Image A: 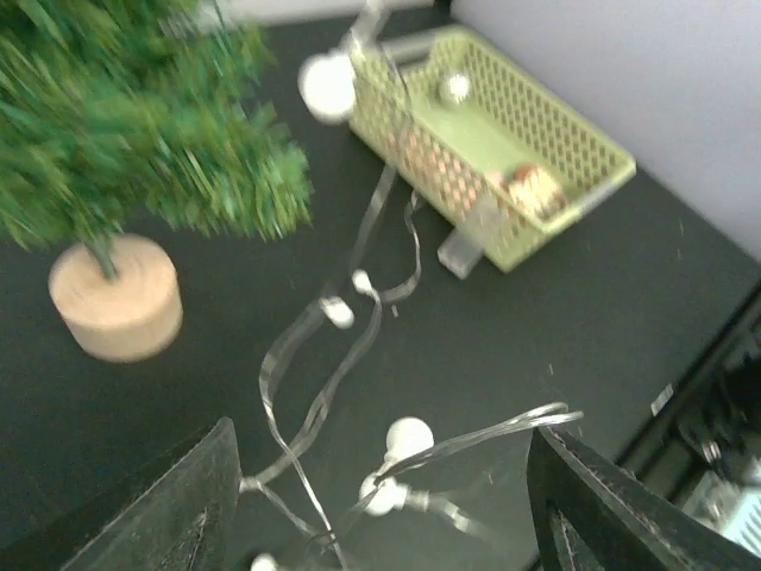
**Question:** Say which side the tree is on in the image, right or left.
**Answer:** left

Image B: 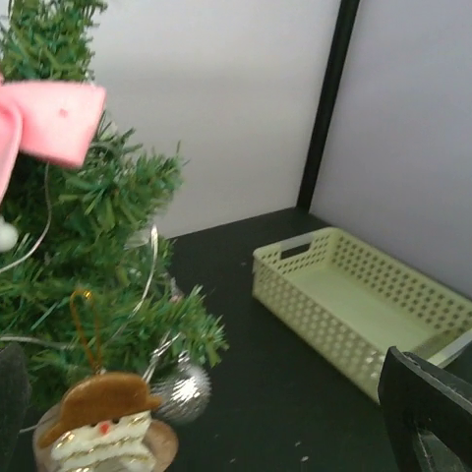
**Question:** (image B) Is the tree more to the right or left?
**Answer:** left

